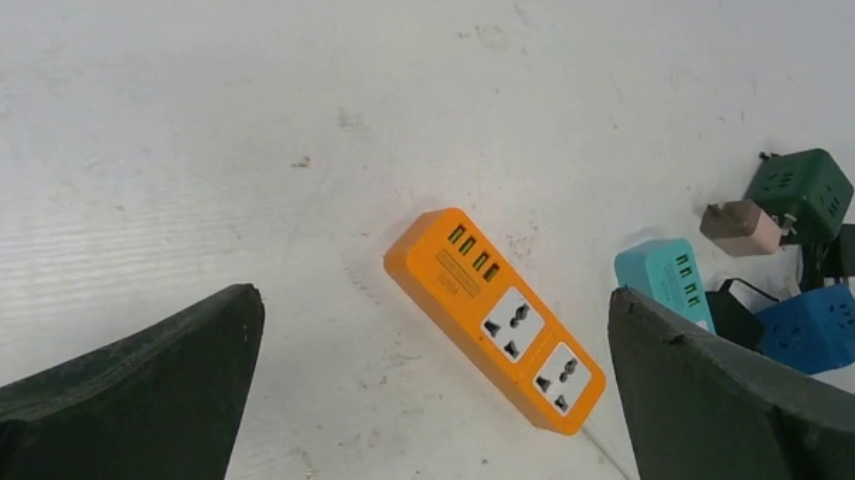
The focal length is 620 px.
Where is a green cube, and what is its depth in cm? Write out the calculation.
Position in the image: (800, 190)
Opposite edges: (772, 156), (835, 234)
Span in pixels = √((835 - 772)² + (234 - 156)²) = 100 px
Physical span ≈ 8.2 cm
Distance = focal length × physical span / span in pixels = 620 × 8.2 / 100 = 50.8 cm
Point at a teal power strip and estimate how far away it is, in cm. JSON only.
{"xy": [654, 265], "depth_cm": 42.5}
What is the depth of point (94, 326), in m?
0.290
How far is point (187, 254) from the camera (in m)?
0.313
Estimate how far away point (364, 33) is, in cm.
37.2
